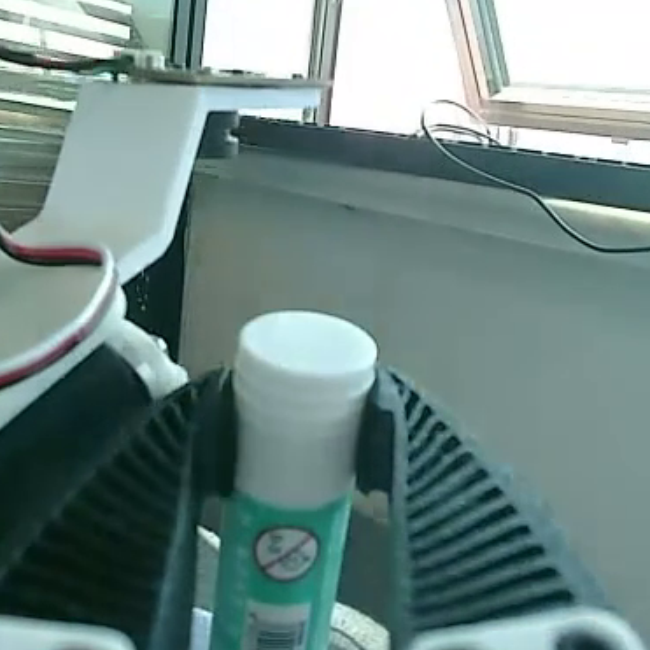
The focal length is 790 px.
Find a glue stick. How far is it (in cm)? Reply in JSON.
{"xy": [303, 374], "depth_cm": 11.0}
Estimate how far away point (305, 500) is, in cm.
11.7
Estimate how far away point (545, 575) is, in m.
0.08
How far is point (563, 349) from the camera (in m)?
0.49
